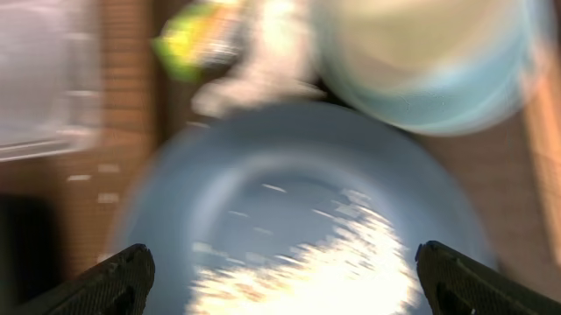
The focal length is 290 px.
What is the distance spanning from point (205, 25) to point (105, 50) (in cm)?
8.9

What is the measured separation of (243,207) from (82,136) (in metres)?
0.14

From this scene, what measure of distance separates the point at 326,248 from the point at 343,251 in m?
0.01

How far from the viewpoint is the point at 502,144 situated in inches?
7.47

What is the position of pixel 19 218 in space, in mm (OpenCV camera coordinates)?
(-181, 42, 193)

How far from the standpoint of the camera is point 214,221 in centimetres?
19.8

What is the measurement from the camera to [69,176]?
216mm

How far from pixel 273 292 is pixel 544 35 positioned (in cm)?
25.4

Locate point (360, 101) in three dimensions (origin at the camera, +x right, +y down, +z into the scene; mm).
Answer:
(44, -32, 160)

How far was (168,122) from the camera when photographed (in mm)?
212

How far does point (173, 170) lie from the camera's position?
6.54 inches

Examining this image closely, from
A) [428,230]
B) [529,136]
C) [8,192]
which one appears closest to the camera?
[428,230]

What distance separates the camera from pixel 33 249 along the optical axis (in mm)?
196

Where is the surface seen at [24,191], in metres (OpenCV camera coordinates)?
(-0.200, 0.026, 0.218)

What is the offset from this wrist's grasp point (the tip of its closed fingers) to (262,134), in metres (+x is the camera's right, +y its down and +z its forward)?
(-0.011, -0.048, 0.076)

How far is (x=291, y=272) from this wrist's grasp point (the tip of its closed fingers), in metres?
0.11

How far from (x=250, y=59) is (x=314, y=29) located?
0.04m

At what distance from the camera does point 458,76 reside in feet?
0.56

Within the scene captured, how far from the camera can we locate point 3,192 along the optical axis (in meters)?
0.22

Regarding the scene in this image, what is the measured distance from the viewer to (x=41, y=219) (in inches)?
8.33

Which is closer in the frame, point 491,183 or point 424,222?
point 424,222

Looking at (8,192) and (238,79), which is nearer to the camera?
(238,79)

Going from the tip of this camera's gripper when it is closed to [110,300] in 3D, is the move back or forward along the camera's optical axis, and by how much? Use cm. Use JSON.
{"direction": "back", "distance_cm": 2.1}

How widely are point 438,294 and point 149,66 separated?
0.23m

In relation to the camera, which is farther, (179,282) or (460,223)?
(179,282)

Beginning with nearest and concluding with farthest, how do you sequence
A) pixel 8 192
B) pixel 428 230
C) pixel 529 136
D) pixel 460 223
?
pixel 460 223 → pixel 428 230 → pixel 529 136 → pixel 8 192

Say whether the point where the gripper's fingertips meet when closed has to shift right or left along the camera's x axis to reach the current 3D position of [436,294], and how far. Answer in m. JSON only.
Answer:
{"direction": "right", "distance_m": 0.047}
